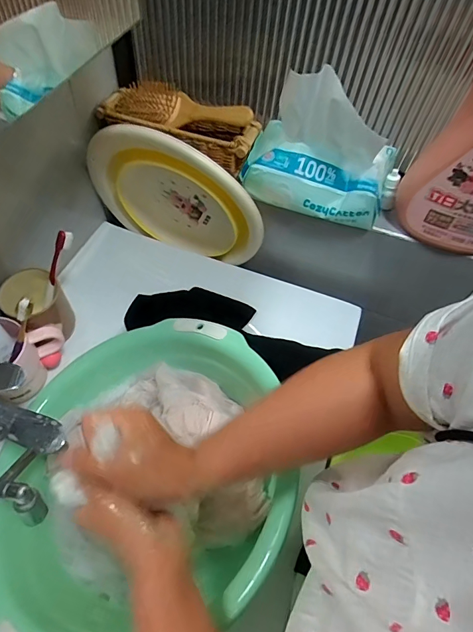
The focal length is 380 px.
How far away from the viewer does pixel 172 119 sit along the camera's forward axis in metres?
0.573

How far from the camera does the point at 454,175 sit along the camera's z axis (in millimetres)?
464

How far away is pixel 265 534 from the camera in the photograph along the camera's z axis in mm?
360

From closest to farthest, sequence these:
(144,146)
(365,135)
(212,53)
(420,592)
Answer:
(420,592), (365,135), (144,146), (212,53)

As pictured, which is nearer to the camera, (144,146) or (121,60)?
(144,146)

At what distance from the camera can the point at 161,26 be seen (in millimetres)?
554

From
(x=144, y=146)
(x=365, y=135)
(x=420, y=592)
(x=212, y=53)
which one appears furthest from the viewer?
(x=212, y=53)

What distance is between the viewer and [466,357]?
0.236 metres

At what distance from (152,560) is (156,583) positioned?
1.5cm

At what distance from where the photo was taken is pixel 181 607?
0.888ft

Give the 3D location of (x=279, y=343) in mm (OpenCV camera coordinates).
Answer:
(65, 42, 591)

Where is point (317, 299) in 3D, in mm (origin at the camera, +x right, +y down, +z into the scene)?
(137, -28, 660)

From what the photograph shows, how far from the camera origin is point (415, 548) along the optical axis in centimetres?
22.2

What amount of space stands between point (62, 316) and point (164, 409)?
0.199 m

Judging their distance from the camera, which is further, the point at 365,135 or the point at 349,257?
the point at 349,257

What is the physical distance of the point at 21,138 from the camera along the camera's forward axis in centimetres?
60.7

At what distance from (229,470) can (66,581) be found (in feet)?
0.992

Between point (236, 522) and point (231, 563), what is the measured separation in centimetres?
4.8

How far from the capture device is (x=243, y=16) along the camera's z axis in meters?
0.508

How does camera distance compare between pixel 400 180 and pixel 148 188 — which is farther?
pixel 148 188

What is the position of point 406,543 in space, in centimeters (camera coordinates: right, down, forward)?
(9.9, 13.2, 22.6)

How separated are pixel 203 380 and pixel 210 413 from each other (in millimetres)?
67

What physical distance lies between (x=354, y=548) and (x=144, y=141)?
491 mm
